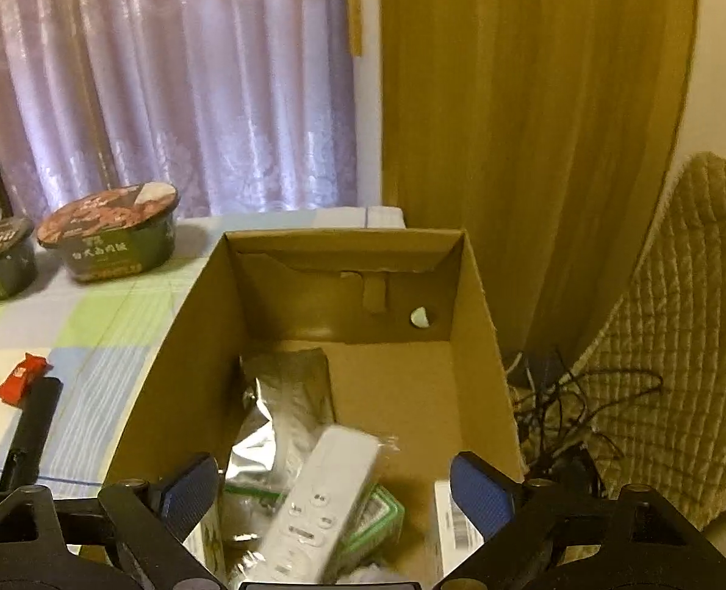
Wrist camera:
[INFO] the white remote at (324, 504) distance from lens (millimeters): 245
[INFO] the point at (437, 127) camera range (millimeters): 602
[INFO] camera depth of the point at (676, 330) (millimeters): 557
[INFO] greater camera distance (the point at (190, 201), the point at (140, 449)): point at (190, 201)
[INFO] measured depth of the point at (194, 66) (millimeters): 1238
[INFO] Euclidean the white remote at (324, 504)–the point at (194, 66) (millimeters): 1395
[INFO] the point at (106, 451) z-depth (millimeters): 346
